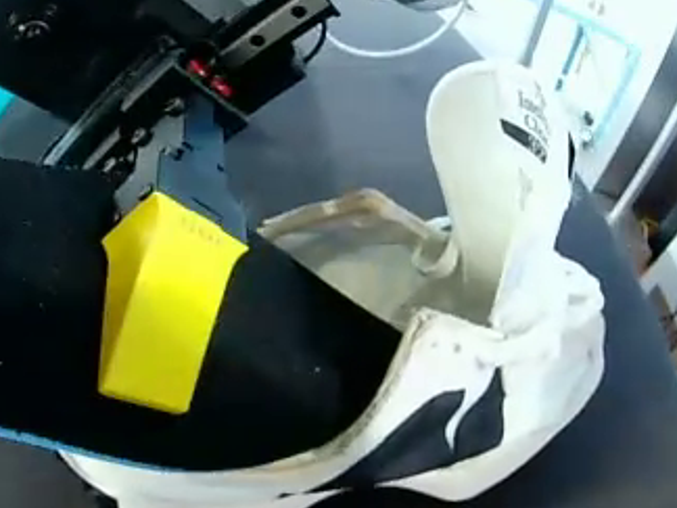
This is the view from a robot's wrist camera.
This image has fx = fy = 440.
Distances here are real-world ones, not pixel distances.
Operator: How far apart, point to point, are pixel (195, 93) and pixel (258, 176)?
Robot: approximately 8.5 in
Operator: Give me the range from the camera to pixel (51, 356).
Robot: approximately 2.6 in
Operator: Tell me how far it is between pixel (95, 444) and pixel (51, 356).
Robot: approximately 0.7 in
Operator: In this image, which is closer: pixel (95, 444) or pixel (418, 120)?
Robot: pixel (95, 444)
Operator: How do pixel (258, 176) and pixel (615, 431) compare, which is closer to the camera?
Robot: pixel (615, 431)
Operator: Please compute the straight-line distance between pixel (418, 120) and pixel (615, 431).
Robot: approximately 13.3 in
